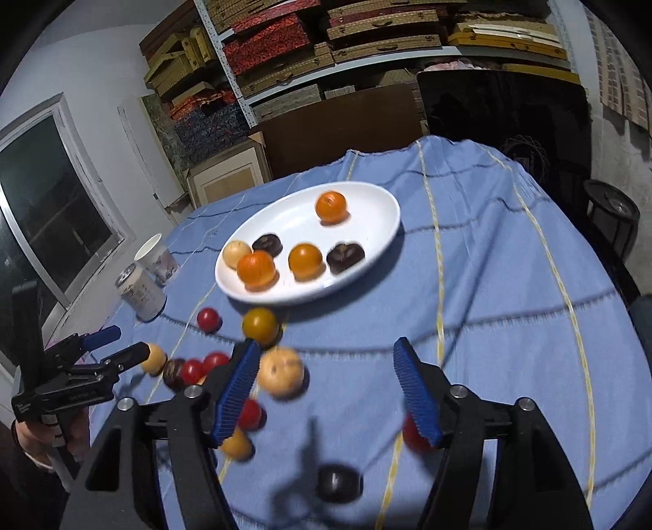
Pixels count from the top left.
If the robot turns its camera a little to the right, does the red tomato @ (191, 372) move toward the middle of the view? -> No
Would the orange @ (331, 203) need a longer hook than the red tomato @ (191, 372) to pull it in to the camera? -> Yes
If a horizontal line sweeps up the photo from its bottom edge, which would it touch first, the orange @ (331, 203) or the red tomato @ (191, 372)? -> The red tomato
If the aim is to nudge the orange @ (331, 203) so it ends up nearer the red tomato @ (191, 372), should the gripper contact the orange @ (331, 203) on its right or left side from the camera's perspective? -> Right
